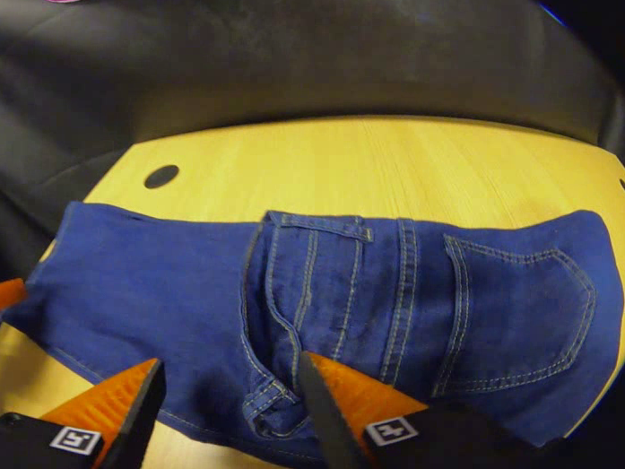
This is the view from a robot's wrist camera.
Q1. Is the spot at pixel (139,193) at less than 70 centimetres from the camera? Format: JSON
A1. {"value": true}

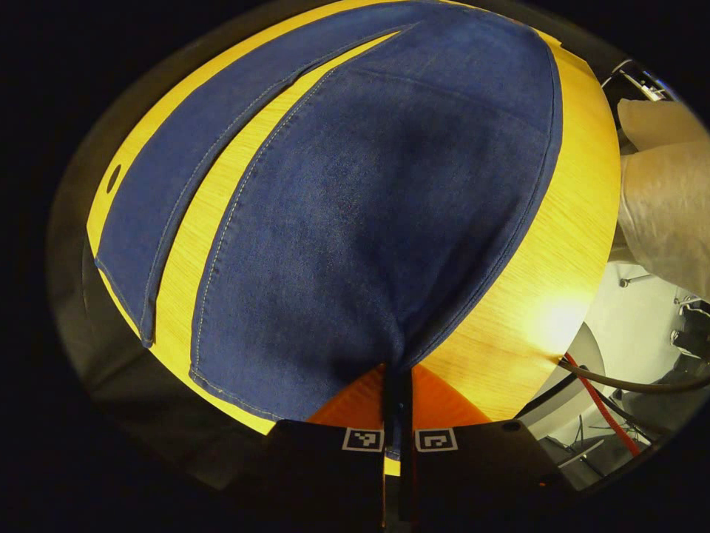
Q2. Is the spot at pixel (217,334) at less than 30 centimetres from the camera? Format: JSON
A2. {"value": true}

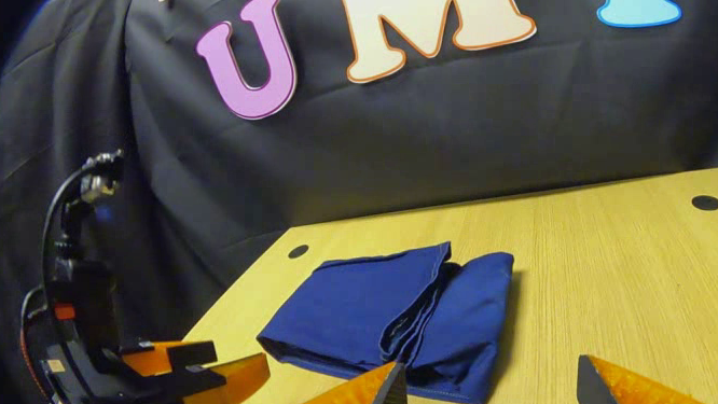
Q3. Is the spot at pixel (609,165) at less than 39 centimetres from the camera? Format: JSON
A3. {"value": false}

